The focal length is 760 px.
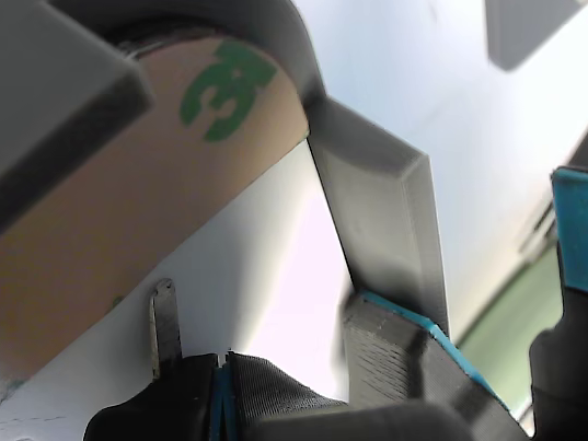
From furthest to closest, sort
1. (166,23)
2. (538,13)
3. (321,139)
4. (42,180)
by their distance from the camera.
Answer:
(538,13), (321,139), (166,23), (42,180)

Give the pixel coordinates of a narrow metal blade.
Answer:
(165,323)

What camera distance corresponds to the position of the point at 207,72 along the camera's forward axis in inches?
3.57

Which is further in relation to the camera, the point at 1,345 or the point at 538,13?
the point at 538,13

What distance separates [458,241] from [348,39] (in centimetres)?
17.9

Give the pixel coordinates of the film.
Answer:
[115,228]

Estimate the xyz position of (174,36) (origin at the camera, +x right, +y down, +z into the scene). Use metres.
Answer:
(-0.014, -0.022, 0.087)

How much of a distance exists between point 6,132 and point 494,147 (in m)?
0.336

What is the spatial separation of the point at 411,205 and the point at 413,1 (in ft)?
0.579

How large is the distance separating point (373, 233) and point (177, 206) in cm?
3.8

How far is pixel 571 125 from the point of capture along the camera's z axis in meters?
0.434

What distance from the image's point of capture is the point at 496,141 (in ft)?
1.222

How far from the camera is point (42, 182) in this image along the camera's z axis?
0.064 meters

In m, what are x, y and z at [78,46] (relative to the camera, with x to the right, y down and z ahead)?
(-0.021, -0.017, 0.069)

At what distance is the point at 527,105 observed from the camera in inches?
14.85

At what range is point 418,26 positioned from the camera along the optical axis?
0.279 m

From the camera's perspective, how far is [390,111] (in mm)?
295

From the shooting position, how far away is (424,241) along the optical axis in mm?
123

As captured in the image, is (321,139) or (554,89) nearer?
(321,139)
